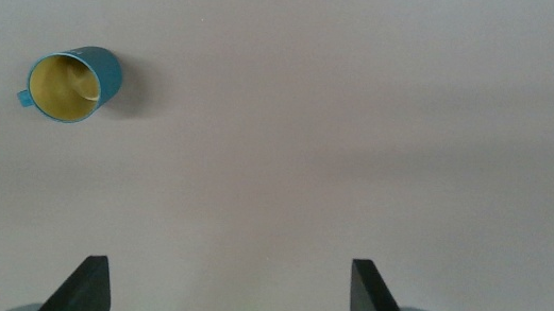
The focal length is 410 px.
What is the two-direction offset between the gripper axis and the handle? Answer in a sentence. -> Along its own axes, the gripper should go toward the handle by 26.1cm left and 4.4cm up.
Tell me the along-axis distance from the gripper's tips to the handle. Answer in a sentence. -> Only counting the approach direction, the handle is forward of the fingertip plane by 32.5cm.
